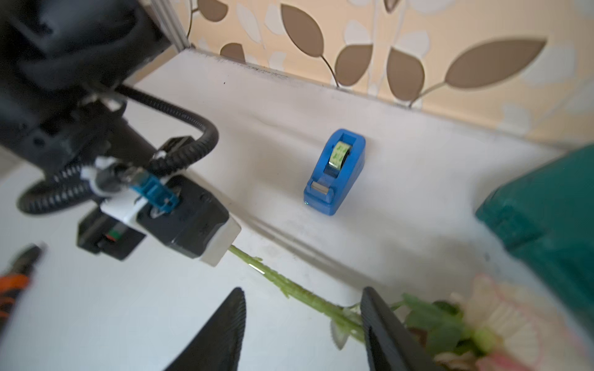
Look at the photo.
[request] How should I move, left or right, to get my gripper in line with the blue tape dispenser?
[reply] right
[request] If the hand keeps moving straight where it points, how far until the fingertips are level with the blue tape dispenser?
[reply] 0.207 m
